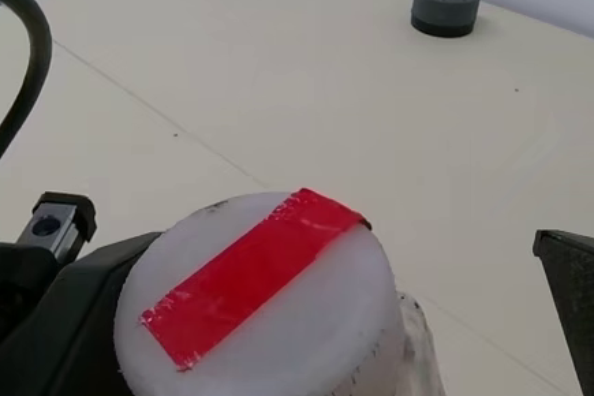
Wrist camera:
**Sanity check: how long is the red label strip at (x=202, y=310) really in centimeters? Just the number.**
3.3

